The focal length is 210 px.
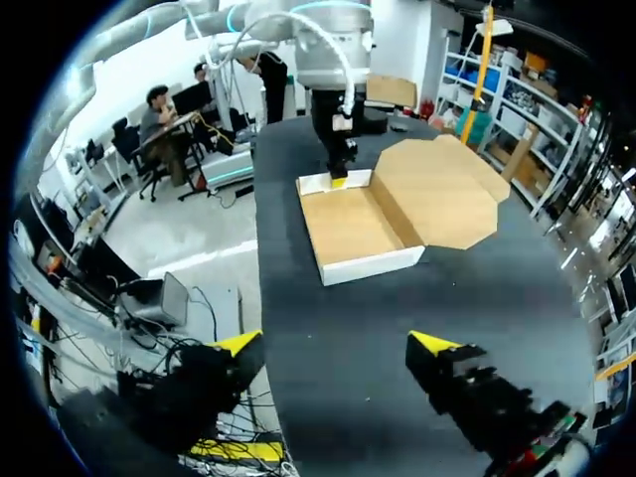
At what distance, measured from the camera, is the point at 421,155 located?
33.4 centimetres

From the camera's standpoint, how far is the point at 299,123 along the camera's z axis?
0.64 meters

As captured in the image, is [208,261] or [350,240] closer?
[350,240]

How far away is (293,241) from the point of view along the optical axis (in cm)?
32.4

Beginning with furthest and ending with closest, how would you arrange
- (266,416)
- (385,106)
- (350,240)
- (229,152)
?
(385,106), (229,152), (266,416), (350,240)

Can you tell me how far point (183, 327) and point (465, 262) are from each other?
1177mm

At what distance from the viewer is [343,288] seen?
0.914 ft

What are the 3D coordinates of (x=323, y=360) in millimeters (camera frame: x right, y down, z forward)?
(-11, 124, 224)

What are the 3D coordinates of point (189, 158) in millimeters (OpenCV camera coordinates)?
(-1760, -1182, 1915)

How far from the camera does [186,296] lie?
908mm

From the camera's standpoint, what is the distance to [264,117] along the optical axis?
2.24 metres

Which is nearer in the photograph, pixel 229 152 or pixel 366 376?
pixel 366 376

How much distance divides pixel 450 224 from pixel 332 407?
0.29 metres

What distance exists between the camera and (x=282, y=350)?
0.23 m

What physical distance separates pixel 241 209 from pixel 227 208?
147 millimetres

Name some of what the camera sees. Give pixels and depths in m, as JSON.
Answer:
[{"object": "box", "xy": [348, 224], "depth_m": 0.343}]

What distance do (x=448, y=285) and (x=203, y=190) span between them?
79.30 inches

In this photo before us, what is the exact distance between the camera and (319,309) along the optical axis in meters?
0.26
